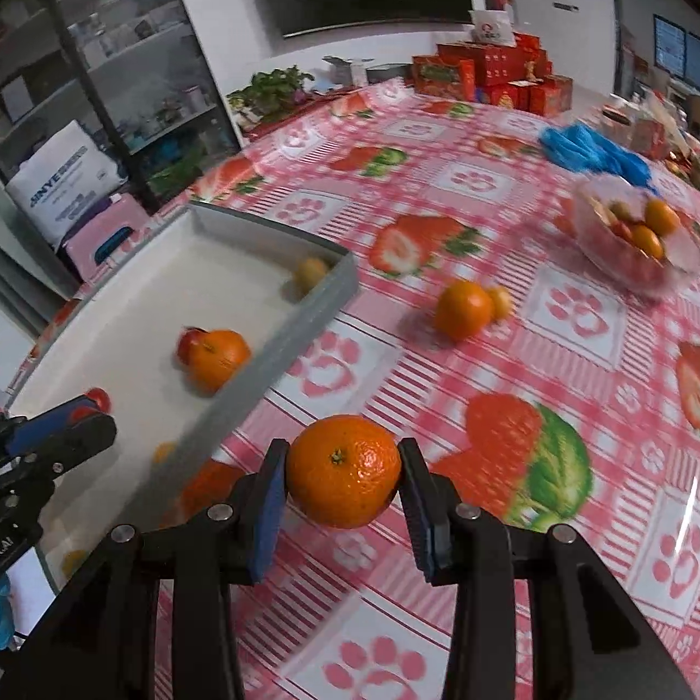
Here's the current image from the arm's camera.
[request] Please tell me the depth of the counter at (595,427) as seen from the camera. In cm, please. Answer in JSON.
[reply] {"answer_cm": 14.2}
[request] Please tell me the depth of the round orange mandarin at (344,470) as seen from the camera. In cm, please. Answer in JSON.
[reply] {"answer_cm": 9.3}
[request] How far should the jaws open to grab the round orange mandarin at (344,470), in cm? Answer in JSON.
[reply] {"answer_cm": 3.6}
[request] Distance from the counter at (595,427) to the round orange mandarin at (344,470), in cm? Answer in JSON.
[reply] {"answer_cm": 14.6}
